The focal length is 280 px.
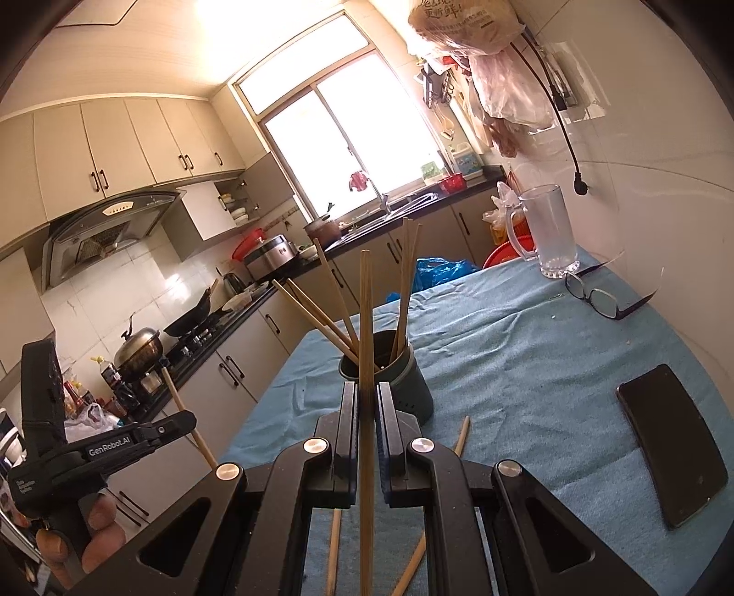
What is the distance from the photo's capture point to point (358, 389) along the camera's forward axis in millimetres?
119

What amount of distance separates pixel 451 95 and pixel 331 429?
67.85 inches

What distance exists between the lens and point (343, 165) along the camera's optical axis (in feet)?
6.317

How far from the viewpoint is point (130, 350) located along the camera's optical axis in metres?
0.919

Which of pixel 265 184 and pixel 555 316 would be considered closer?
pixel 555 316

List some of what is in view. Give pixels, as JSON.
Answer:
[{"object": "black phone", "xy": [675, 447]}, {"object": "darker wooden chopstick", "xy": [366, 321]}]

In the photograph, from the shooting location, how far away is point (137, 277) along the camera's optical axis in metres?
1.294

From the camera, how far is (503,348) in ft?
1.135

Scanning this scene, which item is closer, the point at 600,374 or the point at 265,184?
the point at 600,374

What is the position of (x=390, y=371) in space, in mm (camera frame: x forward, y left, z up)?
(271, -28, -53)

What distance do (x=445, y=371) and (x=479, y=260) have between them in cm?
123.3

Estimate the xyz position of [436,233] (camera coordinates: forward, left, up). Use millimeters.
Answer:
(1411, -395, 440)

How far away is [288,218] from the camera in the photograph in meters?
2.110

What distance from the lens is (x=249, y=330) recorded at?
4.456 feet

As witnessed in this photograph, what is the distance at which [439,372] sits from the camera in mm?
370

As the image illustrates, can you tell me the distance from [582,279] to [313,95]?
7.382ft

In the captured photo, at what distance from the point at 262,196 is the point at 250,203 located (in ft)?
0.430
